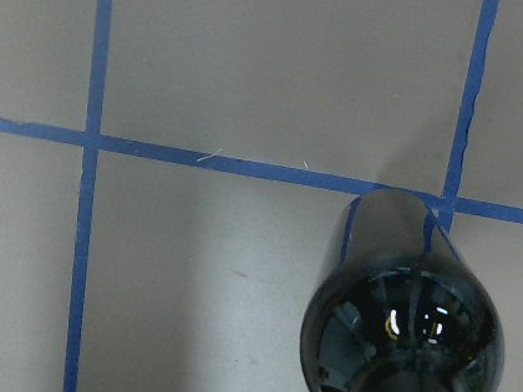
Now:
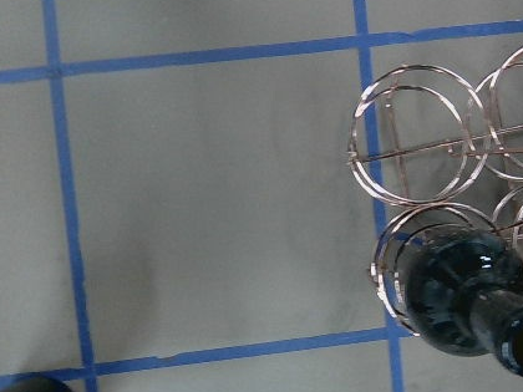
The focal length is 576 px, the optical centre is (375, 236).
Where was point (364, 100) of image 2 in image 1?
out of view
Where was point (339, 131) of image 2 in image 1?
out of view
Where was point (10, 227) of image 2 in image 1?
[415, 3]
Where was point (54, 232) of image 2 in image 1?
[464, 25]
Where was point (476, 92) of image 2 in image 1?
out of view
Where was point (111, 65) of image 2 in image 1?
out of view
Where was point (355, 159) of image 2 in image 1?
out of view
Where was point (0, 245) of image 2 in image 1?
[396, 23]
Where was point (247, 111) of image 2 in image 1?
out of view
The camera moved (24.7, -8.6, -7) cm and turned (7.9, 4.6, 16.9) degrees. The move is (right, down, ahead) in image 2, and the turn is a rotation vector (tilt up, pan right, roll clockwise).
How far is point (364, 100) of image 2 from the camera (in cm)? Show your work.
Match in image 1: out of view, so can't triangulate
Depth ~ 46.6 cm
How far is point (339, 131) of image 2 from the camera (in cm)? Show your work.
Match in image 1: out of view, so can't triangulate
Depth ~ 46.7 cm
